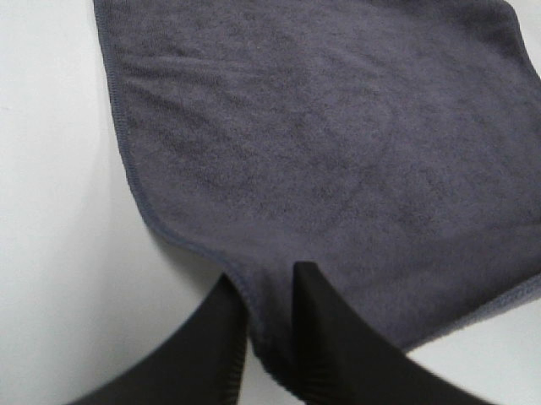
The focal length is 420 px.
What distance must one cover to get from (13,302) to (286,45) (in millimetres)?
225

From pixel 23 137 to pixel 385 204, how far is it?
0.192 metres

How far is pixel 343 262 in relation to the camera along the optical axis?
203mm

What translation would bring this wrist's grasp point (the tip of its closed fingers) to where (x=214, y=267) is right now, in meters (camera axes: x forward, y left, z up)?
(0.072, 0.025, -0.007)

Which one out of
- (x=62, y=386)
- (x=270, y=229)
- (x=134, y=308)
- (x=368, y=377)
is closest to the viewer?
(x=368, y=377)

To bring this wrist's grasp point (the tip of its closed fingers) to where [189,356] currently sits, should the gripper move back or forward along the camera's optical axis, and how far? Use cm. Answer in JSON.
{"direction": "back", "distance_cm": 4.8}

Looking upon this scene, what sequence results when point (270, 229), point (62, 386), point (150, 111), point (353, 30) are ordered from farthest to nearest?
point (353, 30), point (150, 111), point (270, 229), point (62, 386)

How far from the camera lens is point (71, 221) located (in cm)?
18.8

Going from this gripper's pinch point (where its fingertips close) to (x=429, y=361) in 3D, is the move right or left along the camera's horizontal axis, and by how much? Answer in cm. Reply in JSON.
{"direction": "right", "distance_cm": 7.5}

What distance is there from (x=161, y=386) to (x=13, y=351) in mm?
125

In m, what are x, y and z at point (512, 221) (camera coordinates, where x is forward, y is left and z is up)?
(0.259, -0.150, -0.023)

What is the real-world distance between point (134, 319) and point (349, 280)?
0.318ft

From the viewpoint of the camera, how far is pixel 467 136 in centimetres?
29.3

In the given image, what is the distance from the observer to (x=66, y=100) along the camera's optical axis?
8.79 inches

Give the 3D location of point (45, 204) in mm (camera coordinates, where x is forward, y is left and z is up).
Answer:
(189, 101, -9)

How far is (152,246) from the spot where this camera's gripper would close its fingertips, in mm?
88

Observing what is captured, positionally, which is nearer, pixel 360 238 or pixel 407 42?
pixel 360 238

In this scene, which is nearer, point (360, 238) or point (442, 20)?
point (360, 238)

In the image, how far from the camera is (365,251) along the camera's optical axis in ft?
0.696

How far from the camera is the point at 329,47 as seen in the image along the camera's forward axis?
1.007 feet

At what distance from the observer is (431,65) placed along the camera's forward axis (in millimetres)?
328

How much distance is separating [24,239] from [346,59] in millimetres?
233

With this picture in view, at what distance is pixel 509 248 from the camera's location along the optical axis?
233 mm

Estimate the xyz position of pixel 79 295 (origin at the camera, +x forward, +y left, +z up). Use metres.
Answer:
(0.172, 0.077, -0.046)

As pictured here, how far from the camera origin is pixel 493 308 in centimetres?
20.9

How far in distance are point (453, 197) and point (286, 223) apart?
0.112 meters

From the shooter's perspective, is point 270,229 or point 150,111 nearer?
point 270,229
